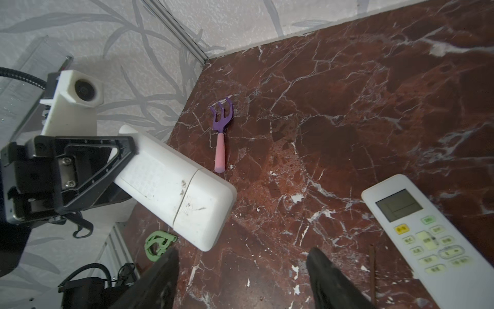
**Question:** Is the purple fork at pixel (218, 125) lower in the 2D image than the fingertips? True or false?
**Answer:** false

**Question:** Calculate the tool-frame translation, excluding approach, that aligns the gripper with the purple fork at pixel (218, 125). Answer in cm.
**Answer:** left 5.7 cm / down 6.3 cm

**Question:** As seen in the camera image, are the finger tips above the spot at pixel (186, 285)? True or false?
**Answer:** true

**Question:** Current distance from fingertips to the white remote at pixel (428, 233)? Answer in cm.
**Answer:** ~22.5 cm

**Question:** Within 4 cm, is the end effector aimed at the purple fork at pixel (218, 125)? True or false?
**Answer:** false

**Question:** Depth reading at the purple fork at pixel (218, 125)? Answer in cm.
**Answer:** ~49.5 cm

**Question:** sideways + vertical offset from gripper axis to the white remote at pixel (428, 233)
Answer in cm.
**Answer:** right 20.4 cm / down 6.7 cm

